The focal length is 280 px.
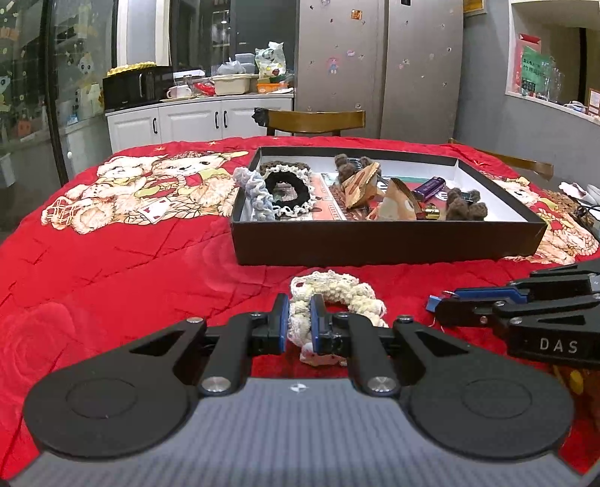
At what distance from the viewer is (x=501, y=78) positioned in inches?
38.11

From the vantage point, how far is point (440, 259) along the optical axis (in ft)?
0.748

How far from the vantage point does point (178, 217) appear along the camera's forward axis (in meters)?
0.288

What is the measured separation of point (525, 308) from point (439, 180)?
0.940 ft

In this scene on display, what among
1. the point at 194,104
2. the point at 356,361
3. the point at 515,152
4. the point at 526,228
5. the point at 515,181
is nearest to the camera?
the point at 356,361

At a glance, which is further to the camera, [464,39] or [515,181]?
[464,39]

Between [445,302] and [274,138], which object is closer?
[445,302]

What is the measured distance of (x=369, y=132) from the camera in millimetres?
1413

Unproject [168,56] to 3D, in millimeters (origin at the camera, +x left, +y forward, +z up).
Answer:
(1081, 1784, 1483)

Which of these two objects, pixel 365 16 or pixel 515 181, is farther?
pixel 365 16

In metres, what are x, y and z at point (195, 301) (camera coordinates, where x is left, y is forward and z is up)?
(0.074, 0.186, -0.047)

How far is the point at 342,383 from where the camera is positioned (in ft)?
0.198

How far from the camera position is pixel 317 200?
319mm

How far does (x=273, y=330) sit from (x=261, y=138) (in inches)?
22.27

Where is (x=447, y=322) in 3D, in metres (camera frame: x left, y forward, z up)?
(-0.098, 0.160, -0.058)

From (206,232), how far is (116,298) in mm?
112

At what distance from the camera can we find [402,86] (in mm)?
1271

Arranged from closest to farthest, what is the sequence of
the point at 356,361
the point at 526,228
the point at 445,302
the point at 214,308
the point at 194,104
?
1. the point at 356,361
2. the point at 445,302
3. the point at 214,308
4. the point at 526,228
5. the point at 194,104

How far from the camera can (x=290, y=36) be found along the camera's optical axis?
68.98 inches

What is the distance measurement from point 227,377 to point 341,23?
1520mm

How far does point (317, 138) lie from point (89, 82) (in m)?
2.000

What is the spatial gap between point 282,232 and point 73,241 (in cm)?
24.4

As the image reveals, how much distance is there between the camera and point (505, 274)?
0.214 m
